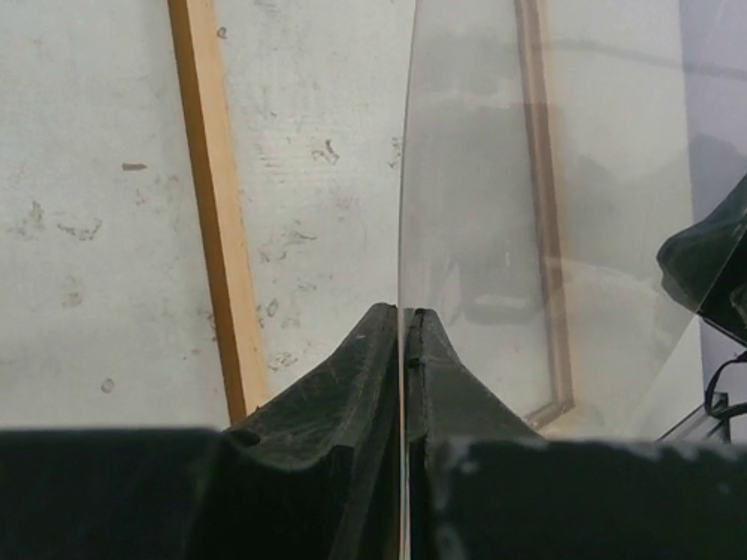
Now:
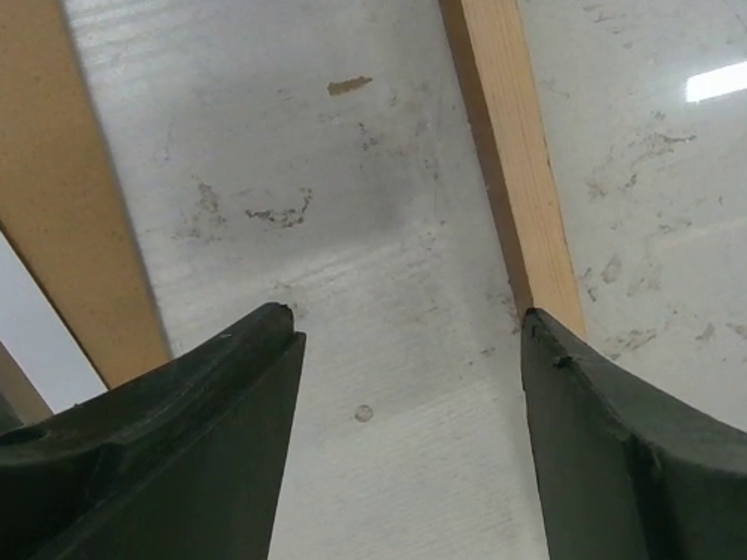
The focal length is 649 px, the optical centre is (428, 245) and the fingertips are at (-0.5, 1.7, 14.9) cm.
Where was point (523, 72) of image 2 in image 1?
[232, 183]
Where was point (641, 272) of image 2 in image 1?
[289, 313]
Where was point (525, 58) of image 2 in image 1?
[233, 176]
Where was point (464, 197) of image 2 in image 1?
[190, 245]
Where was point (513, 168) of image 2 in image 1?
[227, 238]
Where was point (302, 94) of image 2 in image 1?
[106, 165]
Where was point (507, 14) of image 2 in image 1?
[226, 150]
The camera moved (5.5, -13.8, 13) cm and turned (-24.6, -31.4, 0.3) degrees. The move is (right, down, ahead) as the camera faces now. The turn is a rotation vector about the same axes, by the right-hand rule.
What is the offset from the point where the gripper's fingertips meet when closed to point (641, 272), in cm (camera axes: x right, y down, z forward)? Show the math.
Same point in image 1: (289, 313)
Lens distortion: small
Corrected for the turn = (289, 313) rotated by (24.6, 31.4, -0.3) degrees = (664, 15)
Shift in y = 15 - 272 = -257 px
Pixels from centre = 15 - 245 = -230 px
Depth = (focal length · move down - pixels from centre · move ahead) / shift = (649 · (-13.8) - (-230) · 13) / (-257) = (-8956.2 - (-2990)) / (-257) = -5966.2 / (-257) = 23.2 cm
Right of the camera = (x - centre x) · depth / focal length = (641 - 428) · 23.2 / 649 = 7.6 cm
Down from the camera = (y - centre y) · depth / focal length = (272 - 245) · 23.2 / 649 = 1.0 cm
Offset = (right, down, depth) - fingertips = (7.6, 1.0, 23.2) - (-0.5, 1.7, 14.9) = (8.1, -0.7, 8.3) cm
Would closing now pinch that exact spot? no
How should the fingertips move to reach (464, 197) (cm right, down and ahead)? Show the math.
Same point in image 1: (190, 245)
Lens distortion: small
Corrected for the turn = (190, 245) rotated by (24.6, 31.4, -0.3) degrees = (557, -52)
Shift in y = -52 - 197 = -249 px
Pixels from centre = -52 - 245 = -297 px
Depth = (focal length · move down - pixels from centre · move ahead) / shift = (649 · (-13.8) - (-297) · 13) / (-249) = (-8956.2 - (-3861)) / (-249) = -5095.2 / (-249) = 20.5 cm
Right of the camera = (x - centre x) · depth / focal length = (464 - 428) · 20.5 / 649 = 1.1 cm
Down from the camera = (y - centre y) · depth / focal length = (197 - 245) · 20.5 / 649 = -1.5 cm
Offset = (right, down, depth) - fingertips = (1.1, -1.5, 20.5) - (-0.5, 1.7, 14.9) = (1.6, -3.2, 5.6) cm
Would closing now pinch that exact spot? no
